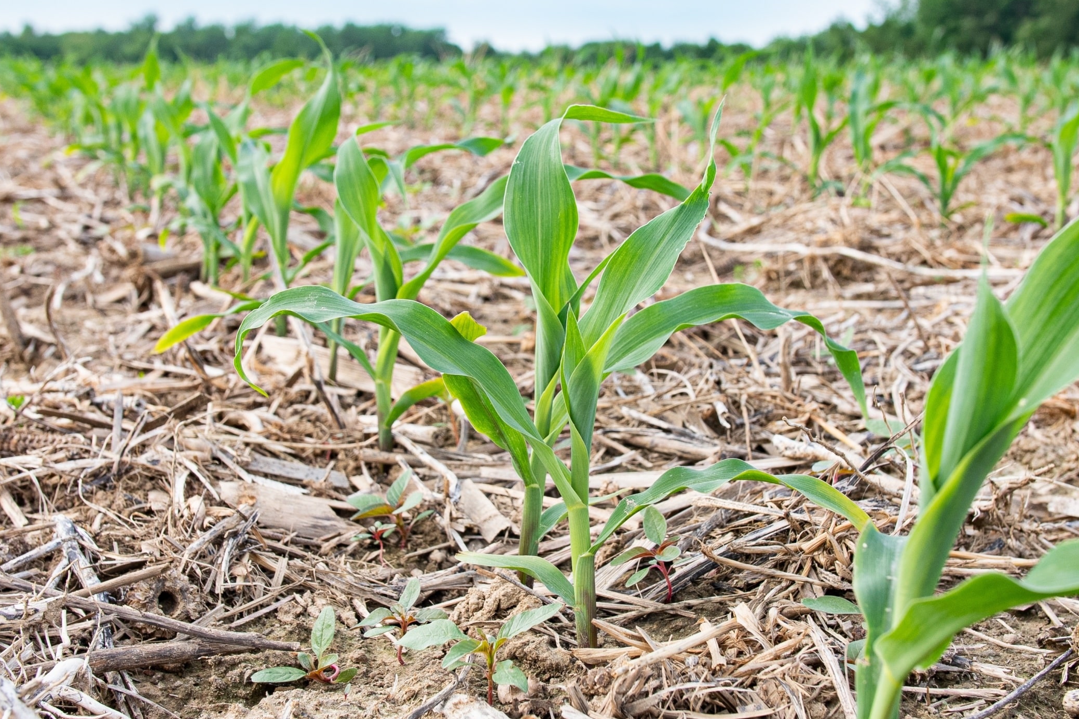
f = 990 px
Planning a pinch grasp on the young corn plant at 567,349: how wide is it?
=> around 17.7 centimetres
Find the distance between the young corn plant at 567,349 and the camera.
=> around 35.4 centimetres
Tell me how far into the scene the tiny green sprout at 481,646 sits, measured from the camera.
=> around 37.0 centimetres
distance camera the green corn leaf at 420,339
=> around 36.9 centimetres
